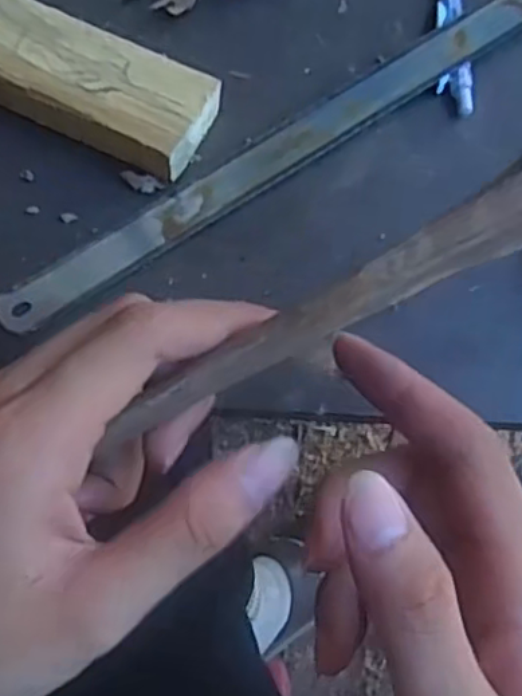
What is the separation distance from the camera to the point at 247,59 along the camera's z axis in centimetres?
35.3

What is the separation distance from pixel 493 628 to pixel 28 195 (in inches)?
9.31

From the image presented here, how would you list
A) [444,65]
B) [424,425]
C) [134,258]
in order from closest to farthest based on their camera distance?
[424,425], [134,258], [444,65]

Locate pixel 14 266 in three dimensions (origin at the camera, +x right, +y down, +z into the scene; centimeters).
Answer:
(-9.6, -3.1, 31.3)

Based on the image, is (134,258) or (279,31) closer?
(134,258)

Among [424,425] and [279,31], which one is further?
[279,31]

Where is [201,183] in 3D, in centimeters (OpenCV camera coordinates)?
(-2.4, -6.6, 32.5)

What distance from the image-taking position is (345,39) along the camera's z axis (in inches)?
14.11

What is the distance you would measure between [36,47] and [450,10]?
178 mm

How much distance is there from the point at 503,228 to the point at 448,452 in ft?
0.206

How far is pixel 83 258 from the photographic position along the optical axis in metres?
0.314

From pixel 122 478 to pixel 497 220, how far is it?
0.430 feet

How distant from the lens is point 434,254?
207 millimetres

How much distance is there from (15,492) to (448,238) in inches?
4.98

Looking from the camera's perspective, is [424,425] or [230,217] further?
[230,217]

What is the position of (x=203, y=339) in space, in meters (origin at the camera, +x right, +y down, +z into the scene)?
(-0.016, -0.002, 0.218)

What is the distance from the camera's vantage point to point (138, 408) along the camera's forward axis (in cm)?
22.1

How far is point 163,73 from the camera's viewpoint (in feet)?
1.065

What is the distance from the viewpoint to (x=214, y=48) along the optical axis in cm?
35.4

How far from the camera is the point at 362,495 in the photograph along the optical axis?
197 mm

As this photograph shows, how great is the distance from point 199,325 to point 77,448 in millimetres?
46

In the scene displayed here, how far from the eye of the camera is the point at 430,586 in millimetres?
190

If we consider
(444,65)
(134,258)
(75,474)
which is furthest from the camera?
(444,65)
